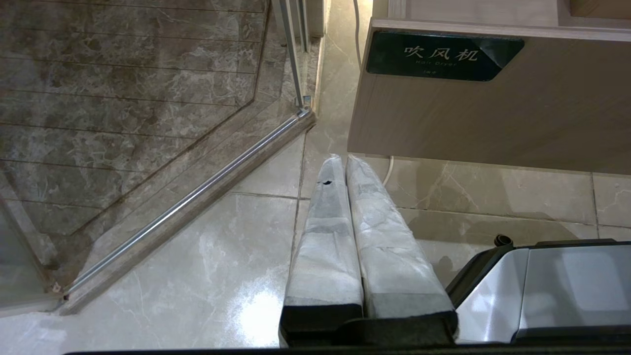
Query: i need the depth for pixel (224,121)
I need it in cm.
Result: 66.8 cm
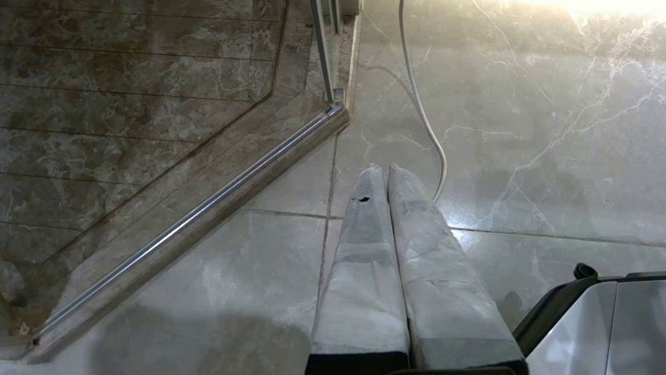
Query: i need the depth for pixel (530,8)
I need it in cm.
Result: 72.5 cm
